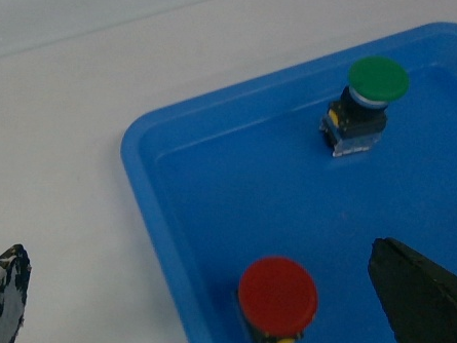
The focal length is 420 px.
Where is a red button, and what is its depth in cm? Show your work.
Pixel: (278, 298)
Edge pixels: (243, 314), (315, 287)
Size in pixels = √((315 - 243)² + (314 - 287)²) = 77 px
Physical size ≈ 3.8 cm
Distance from the camera = focal length · physical size / size in pixels = 420 · 3.8 / 77 = 20.7 cm
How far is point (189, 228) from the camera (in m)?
0.304
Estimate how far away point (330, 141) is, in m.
0.328
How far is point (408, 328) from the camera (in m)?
0.092
